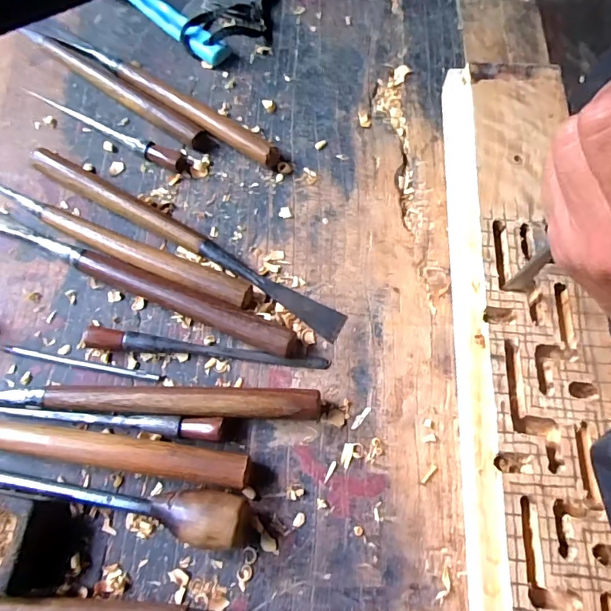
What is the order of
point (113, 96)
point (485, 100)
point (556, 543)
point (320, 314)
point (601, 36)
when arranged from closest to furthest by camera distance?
point (556, 543)
point (320, 314)
point (485, 100)
point (113, 96)
point (601, 36)

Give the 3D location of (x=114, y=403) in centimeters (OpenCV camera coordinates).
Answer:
(-11.2, 5.7, 27.9)

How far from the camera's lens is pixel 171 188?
1.160 feet

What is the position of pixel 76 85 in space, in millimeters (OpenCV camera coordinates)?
(-187, -180, 391)

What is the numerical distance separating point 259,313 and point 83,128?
0.216m

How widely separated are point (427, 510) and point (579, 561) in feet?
0.242

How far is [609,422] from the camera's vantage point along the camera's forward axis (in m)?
0.255

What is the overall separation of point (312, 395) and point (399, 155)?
19.9 centimetres

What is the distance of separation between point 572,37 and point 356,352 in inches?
47.38

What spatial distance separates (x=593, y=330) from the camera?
0.275m

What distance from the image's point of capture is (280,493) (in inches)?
10.72

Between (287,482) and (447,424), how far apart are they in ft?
0.329

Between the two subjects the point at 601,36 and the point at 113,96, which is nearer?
the point at 113,96

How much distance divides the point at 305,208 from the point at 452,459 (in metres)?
0.193

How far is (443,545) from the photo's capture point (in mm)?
260

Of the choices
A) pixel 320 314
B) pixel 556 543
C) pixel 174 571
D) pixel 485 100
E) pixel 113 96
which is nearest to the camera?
pixel 556 543

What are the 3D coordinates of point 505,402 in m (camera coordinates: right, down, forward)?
(0.108, 0.053, 0.259)

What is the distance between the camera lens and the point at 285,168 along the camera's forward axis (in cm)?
35.5

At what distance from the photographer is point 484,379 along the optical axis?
268mm

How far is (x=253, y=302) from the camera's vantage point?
31.0 centimetres

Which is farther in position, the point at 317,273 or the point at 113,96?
the point at 113,96

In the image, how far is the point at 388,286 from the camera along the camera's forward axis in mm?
319
